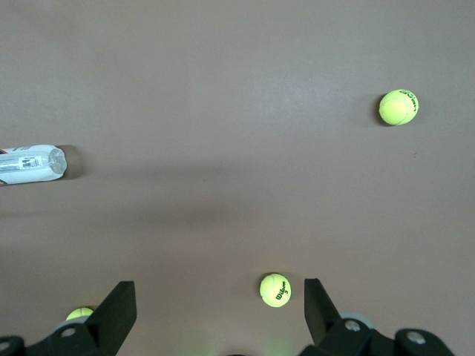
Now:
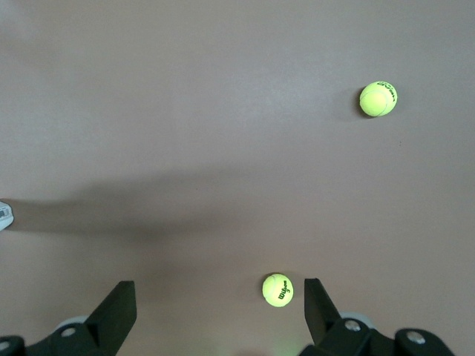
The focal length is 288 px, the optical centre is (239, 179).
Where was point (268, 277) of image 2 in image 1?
[266, 277]
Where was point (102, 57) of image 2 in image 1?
[122, 37]
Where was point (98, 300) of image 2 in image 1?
[93, 282]
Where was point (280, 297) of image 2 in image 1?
[277, 297]
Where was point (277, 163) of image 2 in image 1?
[289, 162]
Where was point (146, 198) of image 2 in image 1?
[152, 184]
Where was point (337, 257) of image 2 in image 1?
[338, 263]
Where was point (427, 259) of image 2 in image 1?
[429, 275]
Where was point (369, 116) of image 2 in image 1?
[388, 124]
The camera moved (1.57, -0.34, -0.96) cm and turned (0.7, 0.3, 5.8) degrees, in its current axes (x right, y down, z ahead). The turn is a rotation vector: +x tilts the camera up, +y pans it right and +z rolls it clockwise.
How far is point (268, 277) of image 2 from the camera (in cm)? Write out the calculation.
Match in image 1: (266, 277)
Lens distortion: small
With the camera's turn undone = (266, 277) rotated by (-0.7, -0.3, -5.8) degrees = (275, 278)
Disparity in x = 275 - 268 = 7 px, too small to triangulate
Depth ~ 65.7 cm
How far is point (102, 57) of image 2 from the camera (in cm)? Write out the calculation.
Match in image 1: (122, 37)
Lens distortion: small
With the camera's turn undone = (122, 37) rotated by (-0.7, -0.3, -5.8) degrees = (107, 54)
Disparity in x = 107 - 102 = 5 px, too small to triangulate
Depth ~ 59.0 cm
